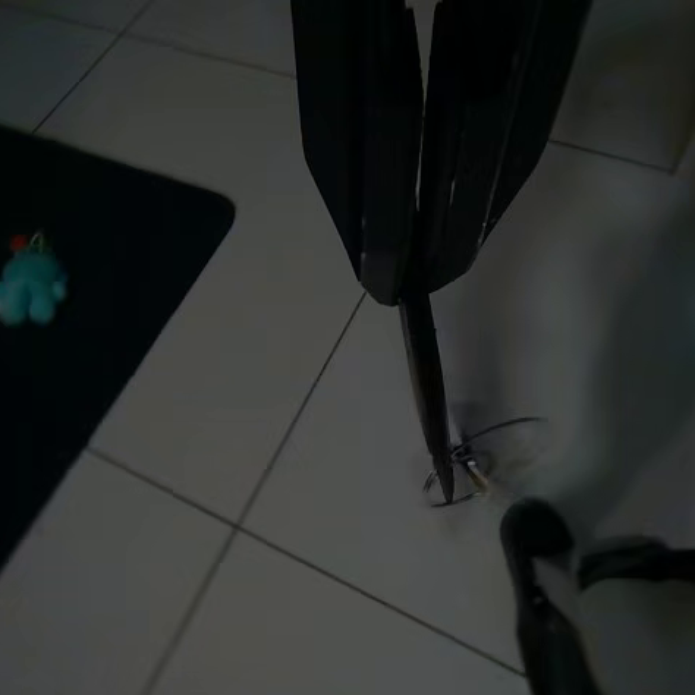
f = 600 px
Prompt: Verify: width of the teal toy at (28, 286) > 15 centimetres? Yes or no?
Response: No

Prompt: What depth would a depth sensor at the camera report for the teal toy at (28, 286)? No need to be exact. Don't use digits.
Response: Seventy-eight centimetres

